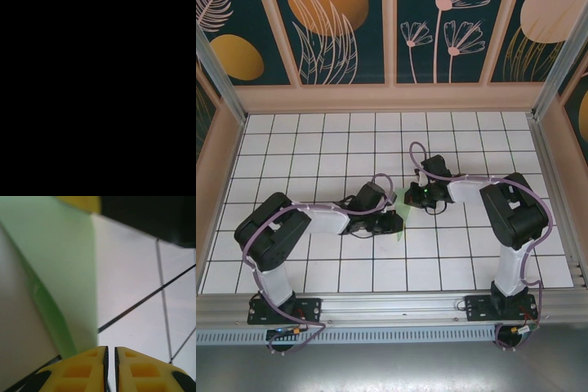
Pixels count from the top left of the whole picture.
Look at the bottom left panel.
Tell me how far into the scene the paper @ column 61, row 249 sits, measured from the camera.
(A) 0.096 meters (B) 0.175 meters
A
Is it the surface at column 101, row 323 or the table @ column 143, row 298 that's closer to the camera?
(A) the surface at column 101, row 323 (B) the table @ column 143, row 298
A
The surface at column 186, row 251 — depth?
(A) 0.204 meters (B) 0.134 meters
A
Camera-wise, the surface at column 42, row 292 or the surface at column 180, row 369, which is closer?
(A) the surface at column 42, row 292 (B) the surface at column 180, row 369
B
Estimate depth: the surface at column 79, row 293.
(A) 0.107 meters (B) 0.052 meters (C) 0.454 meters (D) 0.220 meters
A
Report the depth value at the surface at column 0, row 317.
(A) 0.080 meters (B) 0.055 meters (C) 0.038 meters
A
